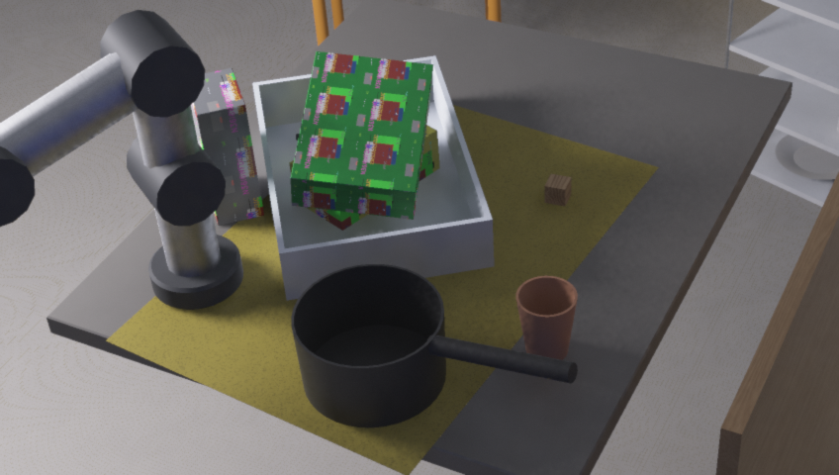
The depth of pixel [656, 32] exceeds that of the block at pixel [558, 190] by 183 cm.
The depth of pixel [723, 324] exceeds that of the box at pixel [229, 144] by 103 cm.
The depth of pixel [290, 114] exceeds that of the cup at pixel [546, 315] by 45 cm.
The depth of pixel [58, 177] exceeds that of pixel [262, 408] by 174 cm.
